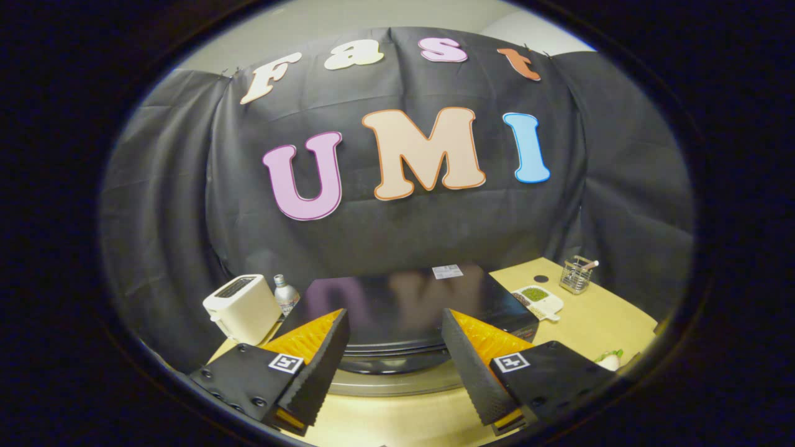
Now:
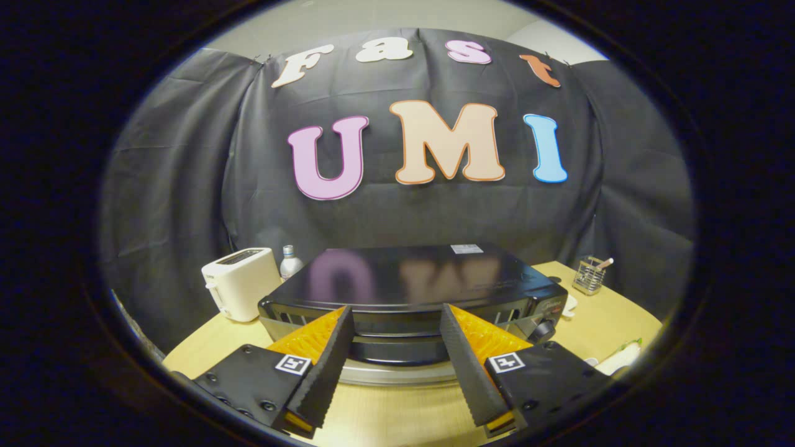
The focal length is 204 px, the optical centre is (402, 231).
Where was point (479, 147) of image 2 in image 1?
[457, 154]
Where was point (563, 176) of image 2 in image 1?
[545, 175]
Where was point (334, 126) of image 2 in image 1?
[307, 145]
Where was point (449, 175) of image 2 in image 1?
[429, 186]
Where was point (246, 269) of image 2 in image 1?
[244, 299]
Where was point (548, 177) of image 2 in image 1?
[530, 177]
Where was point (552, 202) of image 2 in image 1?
[535, 201]
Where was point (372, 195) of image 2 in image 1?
[354, 212]
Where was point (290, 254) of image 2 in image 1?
[281, 283]
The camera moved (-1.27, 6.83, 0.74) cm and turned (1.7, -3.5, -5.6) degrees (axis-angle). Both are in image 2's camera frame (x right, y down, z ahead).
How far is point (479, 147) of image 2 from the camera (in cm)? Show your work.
In image 1: (457, 154)
Lens distortion: too large to triangulate
Estimated depth ≈ 55.7 cm
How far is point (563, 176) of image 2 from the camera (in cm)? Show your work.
In image 1: (545, 175)
Lens distortion: too large to triangulate
Estimated depth ≈ 55.9 cm
